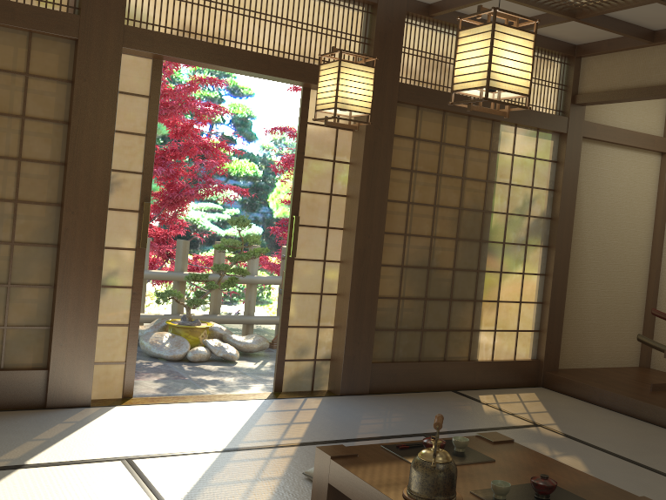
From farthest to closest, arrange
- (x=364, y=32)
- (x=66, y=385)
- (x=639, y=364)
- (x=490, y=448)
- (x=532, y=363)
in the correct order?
(x=639, y=364) → (x=532, y=363) → (x=364, y=32) → (x=66, y=385) → (x=490, y=448)

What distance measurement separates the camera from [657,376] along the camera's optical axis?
275 inches

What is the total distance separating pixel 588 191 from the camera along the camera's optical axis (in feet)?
22.7

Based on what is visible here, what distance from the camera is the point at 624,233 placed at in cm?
720

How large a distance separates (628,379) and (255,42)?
429 cm

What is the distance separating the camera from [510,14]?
2.88m

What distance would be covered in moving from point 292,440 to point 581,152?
154 inches

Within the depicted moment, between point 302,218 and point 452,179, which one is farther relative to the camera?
point 452,179

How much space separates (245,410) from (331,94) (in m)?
2.24

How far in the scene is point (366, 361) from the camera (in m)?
5.83

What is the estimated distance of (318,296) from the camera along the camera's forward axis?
19.0 feet

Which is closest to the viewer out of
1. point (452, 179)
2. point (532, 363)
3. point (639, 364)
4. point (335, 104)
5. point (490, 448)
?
point (490, 448)

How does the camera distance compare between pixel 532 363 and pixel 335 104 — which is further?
pixel 532 363

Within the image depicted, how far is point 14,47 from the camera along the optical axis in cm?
455

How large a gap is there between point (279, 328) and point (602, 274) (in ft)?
10.6

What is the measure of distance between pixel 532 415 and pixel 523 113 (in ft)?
8.08

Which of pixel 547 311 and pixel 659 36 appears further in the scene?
pixel 547 311

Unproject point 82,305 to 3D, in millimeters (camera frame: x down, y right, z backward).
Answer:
(337, -1530, -4781)

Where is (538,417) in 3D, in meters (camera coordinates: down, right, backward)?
(1.22, 1.49, -5.58)

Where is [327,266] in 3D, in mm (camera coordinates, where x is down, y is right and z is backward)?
(121, -38, -5823)

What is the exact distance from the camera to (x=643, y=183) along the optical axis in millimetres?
7277

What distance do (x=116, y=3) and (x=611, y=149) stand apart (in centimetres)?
456

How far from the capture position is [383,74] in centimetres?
567
